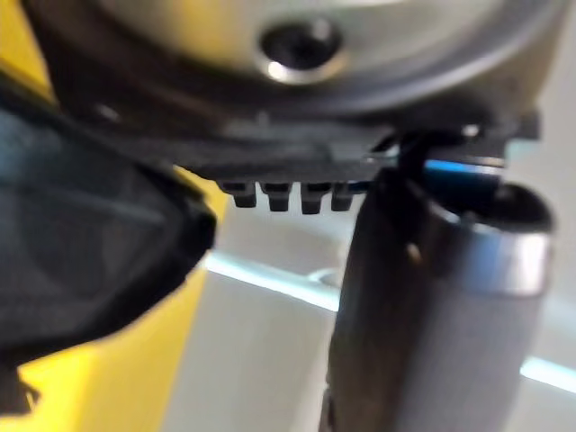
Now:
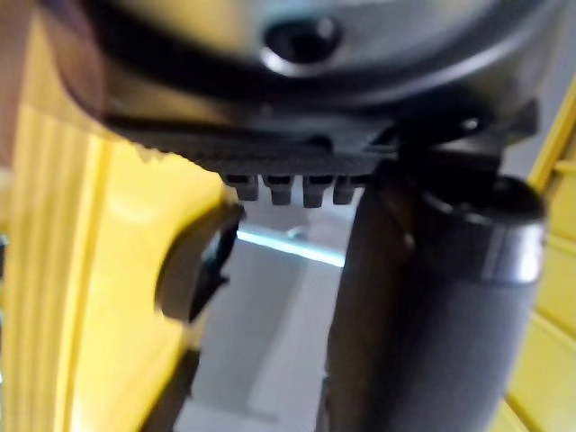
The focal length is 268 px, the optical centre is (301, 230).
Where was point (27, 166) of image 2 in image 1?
out of view
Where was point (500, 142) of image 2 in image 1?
on the gripper
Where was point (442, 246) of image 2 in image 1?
on the gripper
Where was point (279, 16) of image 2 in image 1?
moved
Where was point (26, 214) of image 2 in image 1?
out of view
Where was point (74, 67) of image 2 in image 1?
moved
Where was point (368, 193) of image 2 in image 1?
on the gripper
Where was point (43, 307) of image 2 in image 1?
out of view
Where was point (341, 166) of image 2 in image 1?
on the gripper
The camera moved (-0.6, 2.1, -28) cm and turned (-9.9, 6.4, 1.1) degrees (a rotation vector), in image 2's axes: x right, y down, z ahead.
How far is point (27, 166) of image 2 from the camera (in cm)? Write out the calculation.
In image 1: out of view, so can't triangulate
Depth ≈ 13.2 cm
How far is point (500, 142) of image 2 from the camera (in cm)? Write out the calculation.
In image 1: it moves with the camera, so can't triangulate
Depth ≈ 5.0 cm
